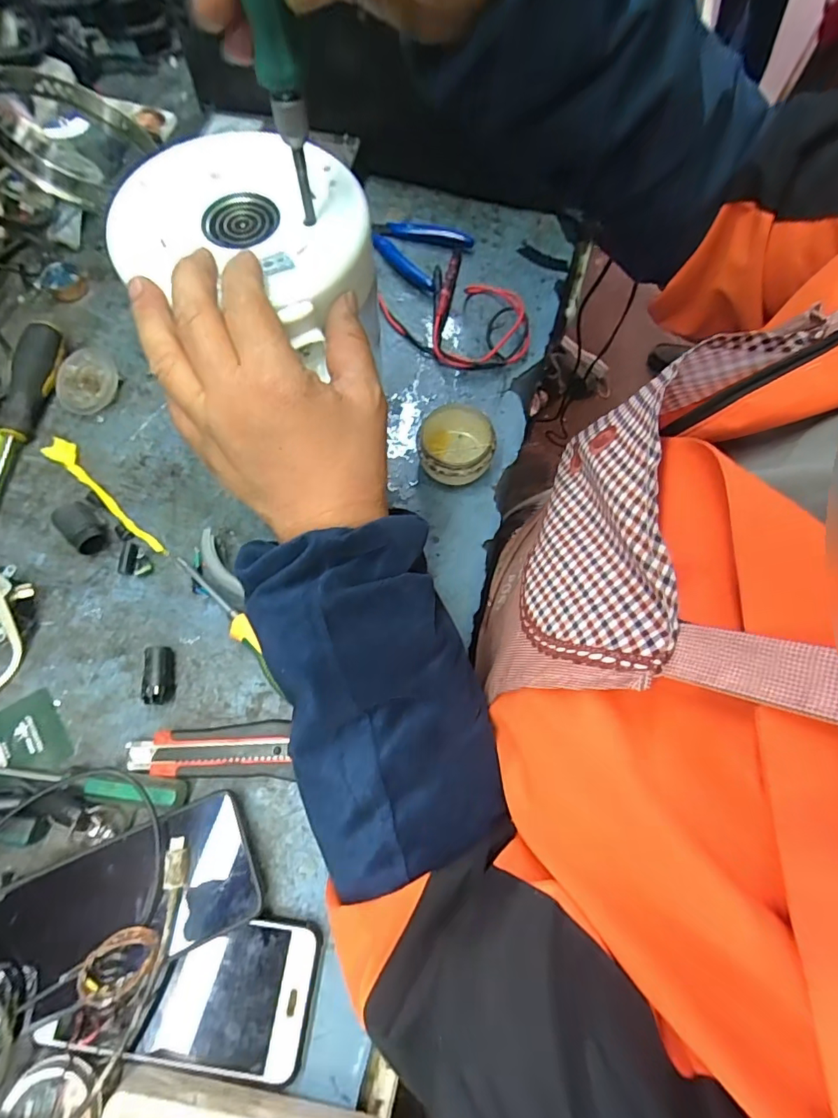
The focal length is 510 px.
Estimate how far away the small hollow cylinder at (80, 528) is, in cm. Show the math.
Edges: (64, 504), (102, 551)
Physical size ≈ 4.7 cm
Size in pixels = √((102 − 64)² + (551 − 504)²) = 60 px
Distance = focal length × physical size / size in pixels = 510 × 4.7 / 60 = 40.0 cm
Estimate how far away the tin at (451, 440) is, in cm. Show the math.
Edges: (456, 403), (456, 488)
Physical size ≈ 7.0 cm
Size in pixels = 488 − 403 = 85 px
Distance = focal length × physical size / size in pixels = 510 × 7.0 / 85 = 42.0 cm
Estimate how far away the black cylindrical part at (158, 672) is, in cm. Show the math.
Edges: (158, 646), (158, 705)
Physical size ≈ 4.2 cm
Size in pixels = 705 − 646 = 59 px
Distance = focal length × physical size / size in pixels = 510 × 4.2 / 59 = 36.3 cm
